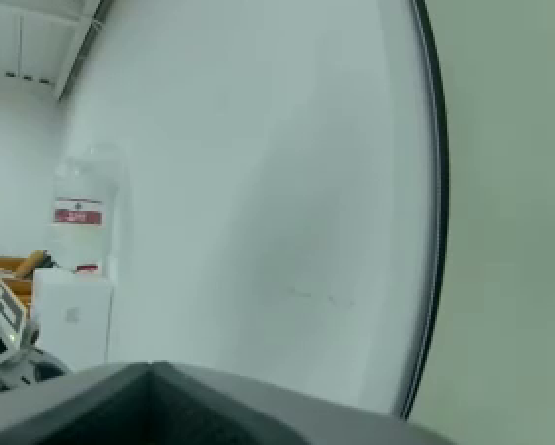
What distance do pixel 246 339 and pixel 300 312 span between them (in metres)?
0.134

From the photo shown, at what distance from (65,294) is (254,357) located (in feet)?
2.675

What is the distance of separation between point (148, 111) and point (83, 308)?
0.814 meters

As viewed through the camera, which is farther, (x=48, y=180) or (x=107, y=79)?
(x=48, y=180)

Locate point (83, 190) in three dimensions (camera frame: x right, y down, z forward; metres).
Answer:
(-0.737, -0.131, 0.979)

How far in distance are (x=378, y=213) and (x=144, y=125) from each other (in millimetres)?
907

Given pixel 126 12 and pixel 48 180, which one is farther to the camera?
pixel 48 180

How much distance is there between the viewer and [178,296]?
28.44 inches

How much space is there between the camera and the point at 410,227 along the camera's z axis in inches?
16.32

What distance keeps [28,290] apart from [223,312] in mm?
1614

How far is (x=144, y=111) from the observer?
1.009 metres

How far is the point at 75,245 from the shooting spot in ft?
3.169

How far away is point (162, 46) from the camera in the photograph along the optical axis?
95.7 centimetres

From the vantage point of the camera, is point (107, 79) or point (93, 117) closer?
point (107, 79)

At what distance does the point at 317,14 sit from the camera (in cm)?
49.5

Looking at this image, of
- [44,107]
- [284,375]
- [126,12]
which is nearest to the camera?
[284,375]

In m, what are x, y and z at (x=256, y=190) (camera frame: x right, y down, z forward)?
(-0.037, -0.061, 0.575)

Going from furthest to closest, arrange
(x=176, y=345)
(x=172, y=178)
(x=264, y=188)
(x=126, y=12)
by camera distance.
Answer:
(x=126, y=12)
(x=172, y=178)
(x=176, y=345)
(x=264, y=188)

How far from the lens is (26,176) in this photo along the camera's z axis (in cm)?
291.3

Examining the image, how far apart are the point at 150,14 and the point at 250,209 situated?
114.2cm

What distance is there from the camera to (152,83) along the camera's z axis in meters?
0.988

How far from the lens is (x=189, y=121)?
30.26 inches

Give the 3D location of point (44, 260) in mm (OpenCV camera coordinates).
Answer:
(-2117, 394, 2167)
